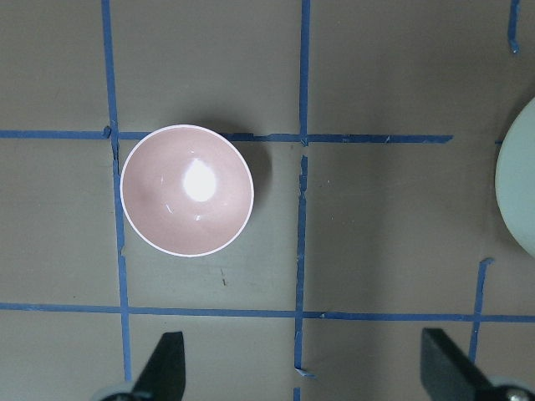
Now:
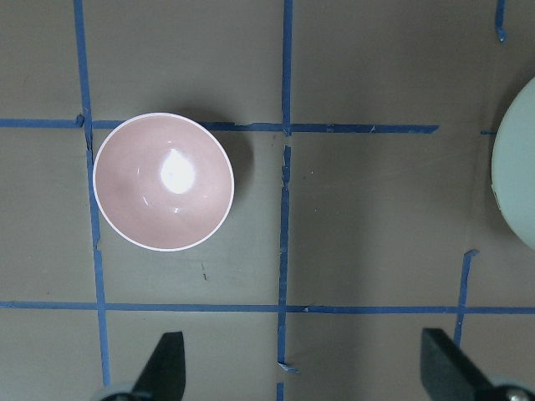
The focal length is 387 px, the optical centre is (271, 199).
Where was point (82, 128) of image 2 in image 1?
[109, 139]
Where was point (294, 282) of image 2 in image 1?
[311, 289]
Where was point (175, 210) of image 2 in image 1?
[197, 218]
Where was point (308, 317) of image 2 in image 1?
[324, 323]
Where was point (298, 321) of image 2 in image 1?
[315, 327]
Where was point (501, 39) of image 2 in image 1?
[514, 51]
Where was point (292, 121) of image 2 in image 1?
[309, 132]
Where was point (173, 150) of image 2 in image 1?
[195, 160]
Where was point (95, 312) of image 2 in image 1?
[119, 315]
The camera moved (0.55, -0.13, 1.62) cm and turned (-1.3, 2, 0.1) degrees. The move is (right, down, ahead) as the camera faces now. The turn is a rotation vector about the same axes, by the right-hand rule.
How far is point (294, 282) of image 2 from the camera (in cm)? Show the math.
Same point in image 1: (311, 289)
Lens distortion: small
With the camera's turn undone = (311, 289) rotated by (1.3, -2, -0.1) degrees = (297, 279)
Disparity in x = 297 − 294 = 3 px, too small to triangulate
Depth by eye ≈ 50.9 cm
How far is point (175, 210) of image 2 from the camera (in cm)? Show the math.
Same point in image 1: (197, 218)
Lens distortion: small
With the camera's turn undone = (197, 218) rotated by (1.3, -2, -0.1) degrees = (183, 209)
Disparity in x = 183 − 175 = 8 px, too small to triangulate
Depth by eye ≈ 47.8 cm
